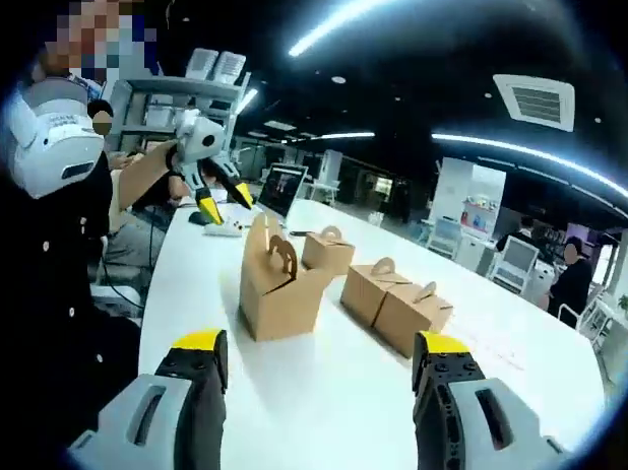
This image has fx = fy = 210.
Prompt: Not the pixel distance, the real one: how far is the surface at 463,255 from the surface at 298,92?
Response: About 4.04 meters, straight-line.

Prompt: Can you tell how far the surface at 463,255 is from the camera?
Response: I'd say 2.52 meters.

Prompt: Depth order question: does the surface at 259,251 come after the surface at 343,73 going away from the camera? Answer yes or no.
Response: no

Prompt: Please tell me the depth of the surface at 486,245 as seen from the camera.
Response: Close to 2.27 meters.

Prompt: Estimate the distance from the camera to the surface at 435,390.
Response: About 0.05 meters from the camera.

